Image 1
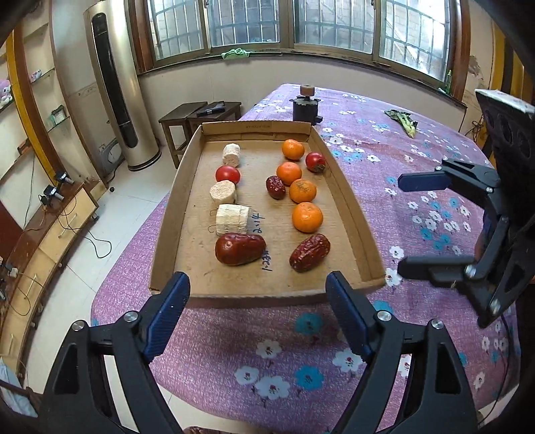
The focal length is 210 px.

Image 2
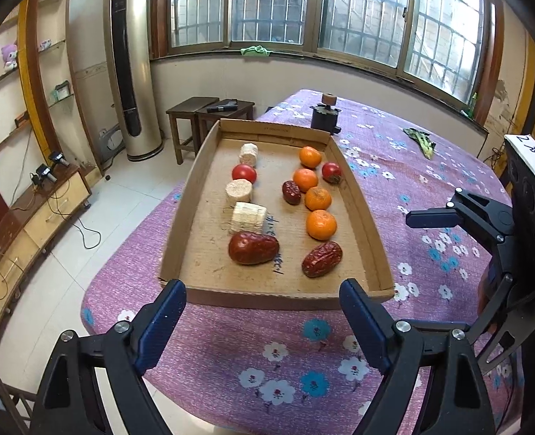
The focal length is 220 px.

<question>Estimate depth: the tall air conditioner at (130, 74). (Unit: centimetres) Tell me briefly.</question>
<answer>That's 115.3cm.</answer>
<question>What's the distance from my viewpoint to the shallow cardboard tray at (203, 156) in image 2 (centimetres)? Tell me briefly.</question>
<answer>Close to 28.0cm.</answer>
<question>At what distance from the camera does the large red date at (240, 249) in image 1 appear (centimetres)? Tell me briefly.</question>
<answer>Its depth is about 18.4cm.</answer>
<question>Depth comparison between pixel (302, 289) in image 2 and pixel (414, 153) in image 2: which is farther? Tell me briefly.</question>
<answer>That's pixel (414, 153) in image 2.</answer>
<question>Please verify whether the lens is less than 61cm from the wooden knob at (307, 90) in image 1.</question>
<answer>yes</answer>
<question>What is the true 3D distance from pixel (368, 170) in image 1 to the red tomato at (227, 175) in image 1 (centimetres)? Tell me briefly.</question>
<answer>My estimate is 23.7cm.</answer>
